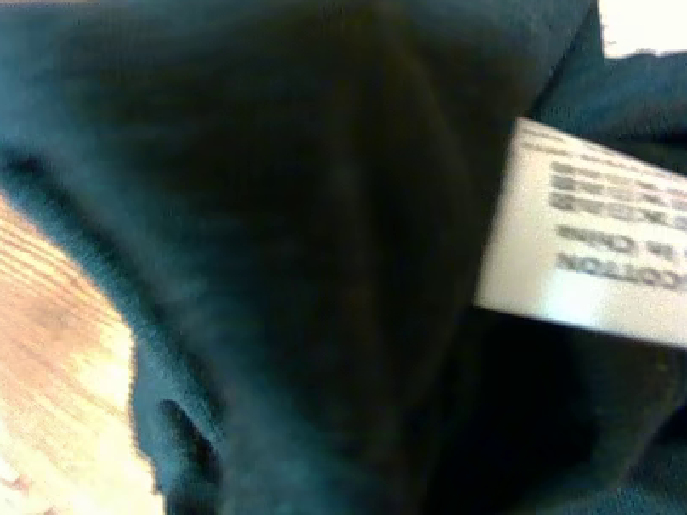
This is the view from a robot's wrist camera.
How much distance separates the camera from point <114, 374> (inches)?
Approx. 12.1 inches.
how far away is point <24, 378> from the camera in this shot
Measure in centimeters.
Approx. 35.2 centimeters.
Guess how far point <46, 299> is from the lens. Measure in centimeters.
Approx. 33.9 centimeters.
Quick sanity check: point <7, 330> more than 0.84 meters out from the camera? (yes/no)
No.
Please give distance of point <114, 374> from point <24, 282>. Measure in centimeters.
Approx. 10.3 centimeters.
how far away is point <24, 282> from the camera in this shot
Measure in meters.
Approx. 0.350 meters.
